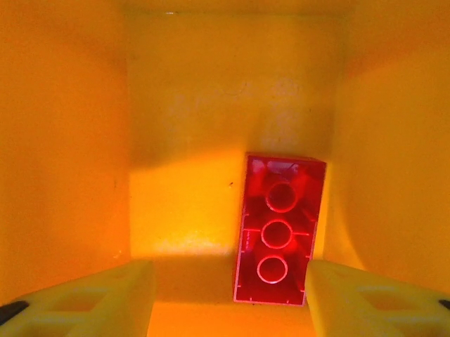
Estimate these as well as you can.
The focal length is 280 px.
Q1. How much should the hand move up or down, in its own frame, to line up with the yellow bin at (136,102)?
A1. 0.044 m up

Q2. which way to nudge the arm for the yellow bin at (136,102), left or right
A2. left

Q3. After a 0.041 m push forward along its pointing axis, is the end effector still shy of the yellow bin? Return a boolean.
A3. true

